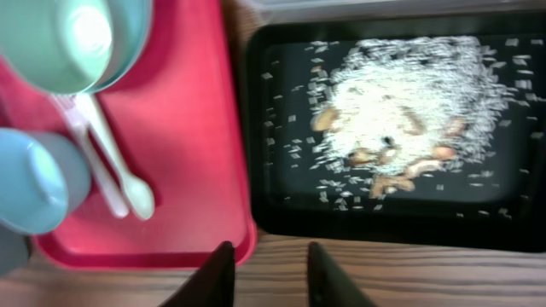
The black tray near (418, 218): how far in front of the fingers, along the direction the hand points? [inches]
5.9 inches

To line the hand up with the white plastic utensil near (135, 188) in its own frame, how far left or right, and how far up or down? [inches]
6.0 inches left / 3.7 inches down

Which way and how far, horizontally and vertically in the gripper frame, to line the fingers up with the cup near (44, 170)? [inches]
11.0 inches left / 3.5 inches down

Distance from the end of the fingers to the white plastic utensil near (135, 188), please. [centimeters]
26.3 centimeters

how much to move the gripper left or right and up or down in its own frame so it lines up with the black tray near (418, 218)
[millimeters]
146 millimeters right / 101 millimeters down

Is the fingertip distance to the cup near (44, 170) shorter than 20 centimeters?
No

